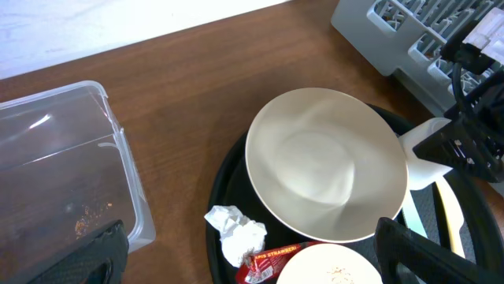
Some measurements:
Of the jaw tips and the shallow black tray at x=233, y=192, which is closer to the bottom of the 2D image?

the jaw tips

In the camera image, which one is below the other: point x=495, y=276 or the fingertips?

point x=495, y=276

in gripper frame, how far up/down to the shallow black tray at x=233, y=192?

down by 13.1 centimetres

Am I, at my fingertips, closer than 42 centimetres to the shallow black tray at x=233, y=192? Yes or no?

yes

